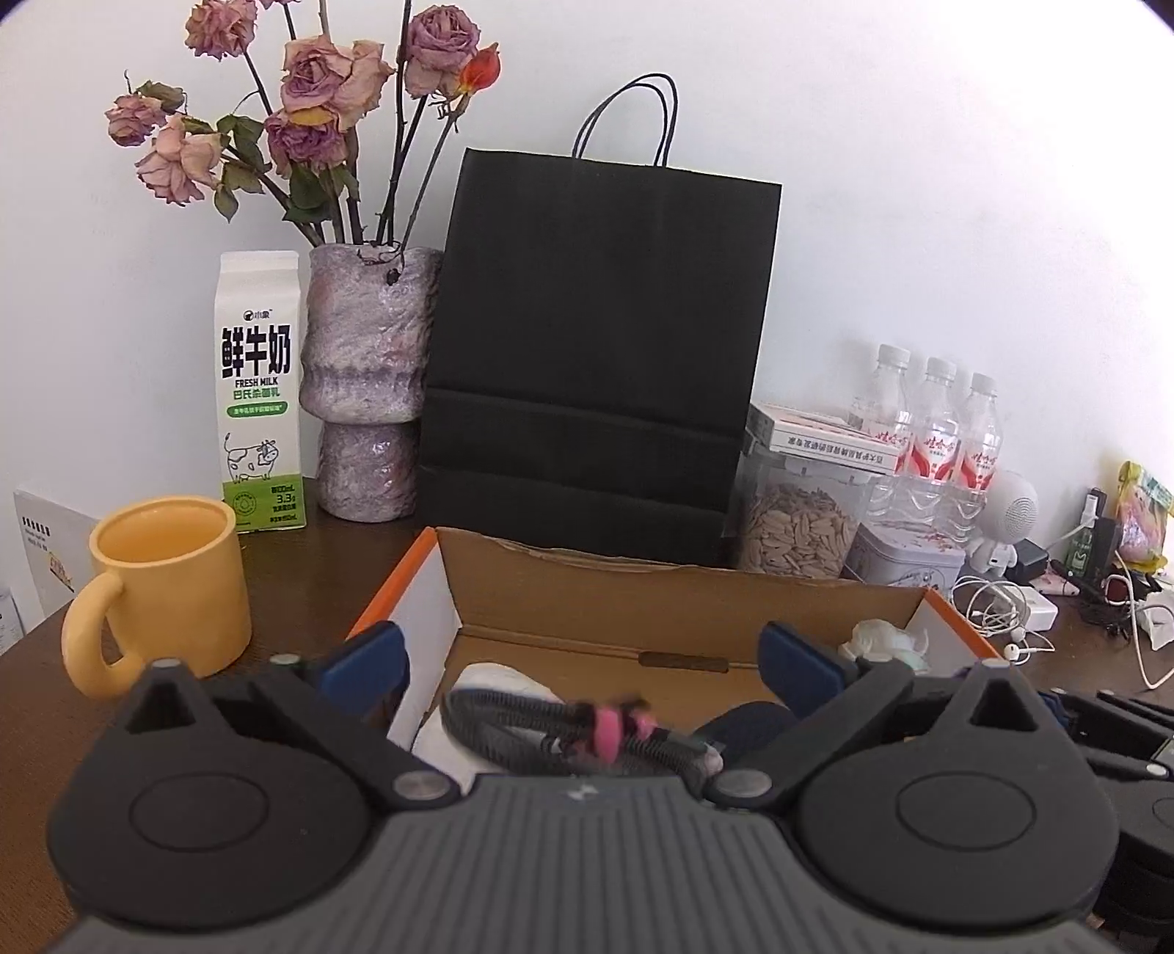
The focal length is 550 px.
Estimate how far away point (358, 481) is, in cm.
45.2
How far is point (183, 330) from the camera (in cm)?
52.3
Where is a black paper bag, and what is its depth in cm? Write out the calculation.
Position in the image: (599, 338)
Opposite edges: (431, 332), (753, 377)
Size in the image = sqrt((753 - 431)^2 + (377 - 332)^2) = 325 px
True size ≈ 25.2 cm
Depth = focal length * true size / size in the image = 550 * 25.2 / 325 = 42.6 cm
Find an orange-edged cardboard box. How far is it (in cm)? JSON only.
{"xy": [661, 588], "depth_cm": 31.6}
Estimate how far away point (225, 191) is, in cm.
31.5
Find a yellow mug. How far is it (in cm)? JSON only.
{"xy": [166, 588], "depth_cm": 21.4}
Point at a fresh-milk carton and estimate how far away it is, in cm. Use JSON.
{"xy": [259, 390], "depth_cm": 37.5}
